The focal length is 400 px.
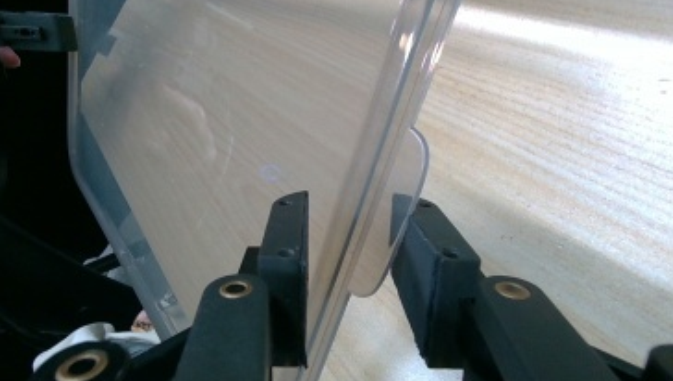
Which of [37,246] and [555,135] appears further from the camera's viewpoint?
[37,246]

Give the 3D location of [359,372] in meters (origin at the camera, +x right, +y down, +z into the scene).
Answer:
(0.007, 0.060, 0.130)

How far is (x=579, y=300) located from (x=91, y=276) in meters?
0.371

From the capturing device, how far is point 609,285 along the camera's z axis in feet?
0.331

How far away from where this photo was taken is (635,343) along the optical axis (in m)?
0.095

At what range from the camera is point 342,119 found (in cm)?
17.0

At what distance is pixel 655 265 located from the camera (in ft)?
0.319

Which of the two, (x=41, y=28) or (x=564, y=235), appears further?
(x=41, y=28)

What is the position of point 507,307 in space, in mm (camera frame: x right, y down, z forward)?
(27, 19, 65)

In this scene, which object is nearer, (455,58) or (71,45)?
(455,58)

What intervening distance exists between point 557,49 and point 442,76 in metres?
0.035

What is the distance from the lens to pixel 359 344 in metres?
0.133

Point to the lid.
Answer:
(232, 121)

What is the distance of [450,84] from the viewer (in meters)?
0.144

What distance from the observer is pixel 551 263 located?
109 mm

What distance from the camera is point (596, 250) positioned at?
0.105 m

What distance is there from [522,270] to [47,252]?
352mm
